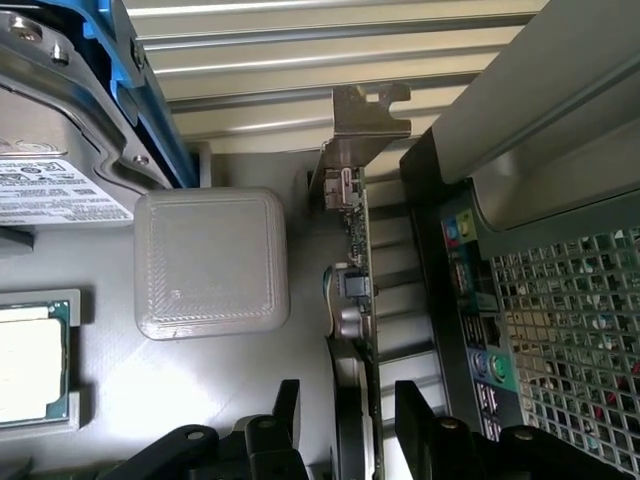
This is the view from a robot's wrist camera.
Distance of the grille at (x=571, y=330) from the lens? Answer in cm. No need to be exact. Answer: Its depth is about 14 centimeters.
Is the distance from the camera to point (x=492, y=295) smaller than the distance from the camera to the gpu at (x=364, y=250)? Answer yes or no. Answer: no
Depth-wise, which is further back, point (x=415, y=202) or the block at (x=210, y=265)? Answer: Point (x=415, y=202) is the farther one.
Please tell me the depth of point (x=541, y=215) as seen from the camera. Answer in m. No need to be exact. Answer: It's 0.14 meters away.
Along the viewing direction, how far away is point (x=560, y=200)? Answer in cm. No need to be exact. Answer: I'd estimate 13 centimeters.
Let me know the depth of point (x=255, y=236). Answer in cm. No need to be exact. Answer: It's roughly 7 centimeters from the lens.
